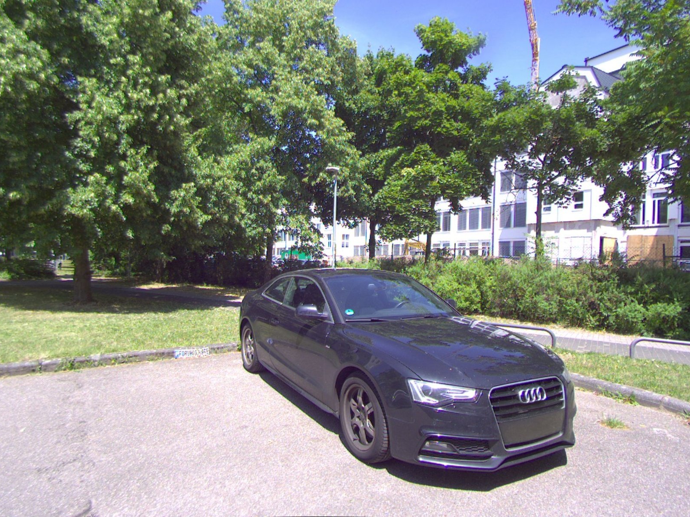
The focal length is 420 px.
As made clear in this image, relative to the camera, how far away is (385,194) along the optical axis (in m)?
14.7

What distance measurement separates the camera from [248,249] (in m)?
23.0

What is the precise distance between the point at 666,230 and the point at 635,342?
37.3 meters

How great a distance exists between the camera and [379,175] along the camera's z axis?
18314mm

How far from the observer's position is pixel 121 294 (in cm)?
1461

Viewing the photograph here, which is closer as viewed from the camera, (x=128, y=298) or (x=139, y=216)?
(x=139, y=216)

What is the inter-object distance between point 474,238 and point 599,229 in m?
16.5

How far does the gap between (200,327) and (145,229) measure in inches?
161

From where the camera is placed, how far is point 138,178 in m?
9.42

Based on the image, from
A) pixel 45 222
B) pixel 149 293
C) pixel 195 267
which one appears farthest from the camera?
pixel 195 267

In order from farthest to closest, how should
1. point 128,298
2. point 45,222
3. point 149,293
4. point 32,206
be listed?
point 149,293 > point 128,298 > point 45,222 > point 32,206

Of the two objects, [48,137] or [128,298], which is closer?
[48,137]

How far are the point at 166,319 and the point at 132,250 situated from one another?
870 inches

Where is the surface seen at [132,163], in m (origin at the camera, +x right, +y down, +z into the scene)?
(-5.03, -2.15, 9.78)

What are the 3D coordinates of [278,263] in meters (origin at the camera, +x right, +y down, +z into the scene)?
(-3.26, 0.22, 20.47)

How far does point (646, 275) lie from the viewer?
35.8 feet

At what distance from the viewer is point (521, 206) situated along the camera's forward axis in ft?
165

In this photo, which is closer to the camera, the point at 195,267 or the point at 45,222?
the point at 45,222

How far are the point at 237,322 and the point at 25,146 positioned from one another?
290 inches

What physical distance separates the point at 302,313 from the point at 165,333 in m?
4.38

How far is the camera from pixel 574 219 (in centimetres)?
4165

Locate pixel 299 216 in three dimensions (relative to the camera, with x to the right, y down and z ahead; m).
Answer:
(-1.78, -1.55, 16.36)

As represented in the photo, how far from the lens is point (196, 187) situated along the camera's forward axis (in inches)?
454
